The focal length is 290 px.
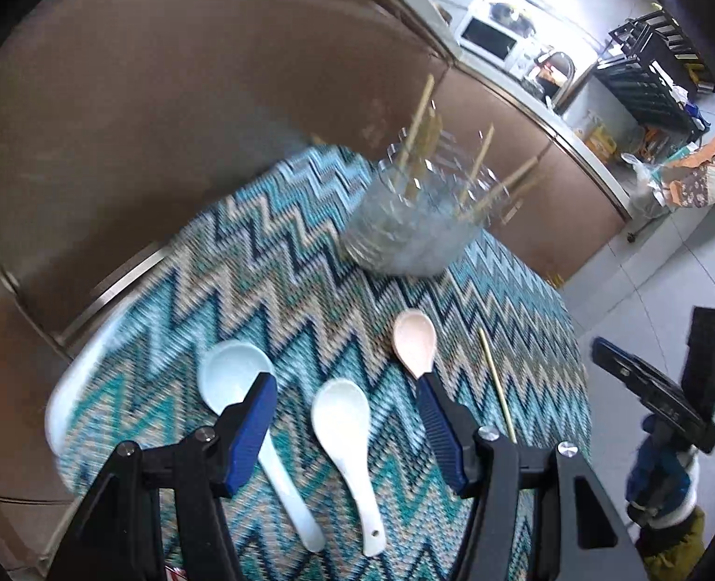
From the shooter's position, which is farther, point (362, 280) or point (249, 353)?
point (362, 280)

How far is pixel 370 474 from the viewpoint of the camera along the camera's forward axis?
0.176 meters

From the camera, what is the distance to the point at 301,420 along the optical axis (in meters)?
0.182

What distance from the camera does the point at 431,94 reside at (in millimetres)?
858

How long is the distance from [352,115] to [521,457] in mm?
557

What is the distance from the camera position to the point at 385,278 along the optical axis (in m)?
0.306

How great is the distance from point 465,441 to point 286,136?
39.0 cm

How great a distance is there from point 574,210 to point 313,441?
118.4 cm

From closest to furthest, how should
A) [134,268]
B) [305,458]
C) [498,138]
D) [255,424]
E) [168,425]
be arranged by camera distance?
[255,424] → [168,425] → [305,458] → [134,268] → [498,138]

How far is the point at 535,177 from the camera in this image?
0.868m

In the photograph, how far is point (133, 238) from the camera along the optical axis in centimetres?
20.8

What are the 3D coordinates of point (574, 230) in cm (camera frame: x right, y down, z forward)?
(87.2, -24.9, 89.3)

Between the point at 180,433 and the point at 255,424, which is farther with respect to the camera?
the point at 180,433

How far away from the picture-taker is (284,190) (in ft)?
1.040

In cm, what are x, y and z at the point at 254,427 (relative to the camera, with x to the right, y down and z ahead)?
(-3.4, 4.6, 8.4)

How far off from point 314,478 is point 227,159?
0.313m

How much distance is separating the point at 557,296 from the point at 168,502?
27.10 inches

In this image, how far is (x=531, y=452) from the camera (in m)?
0.067

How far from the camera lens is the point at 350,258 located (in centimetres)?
30.1

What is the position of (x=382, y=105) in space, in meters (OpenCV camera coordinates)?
(0.060, -0.421, 0.554)

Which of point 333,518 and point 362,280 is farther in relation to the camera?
point 362,280

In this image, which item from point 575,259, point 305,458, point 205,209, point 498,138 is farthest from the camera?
point 575,259

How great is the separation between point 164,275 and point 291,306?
11.1 centimetres
